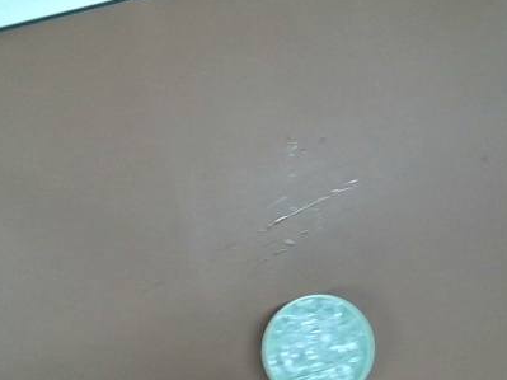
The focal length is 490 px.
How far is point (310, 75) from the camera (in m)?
0.655
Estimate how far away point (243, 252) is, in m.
0.653
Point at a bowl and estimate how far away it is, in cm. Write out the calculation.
Pixel: (319, 351)
Opposite edges: (261, 349), (375, 349)
Size in pixels = 375 - 261 = 114 px
Real size ≈ 14.2 cm
Distance = focal length * real size / size in pixels = 490 * 14.2 / 114 = 61.0 cm
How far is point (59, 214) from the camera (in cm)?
64.4
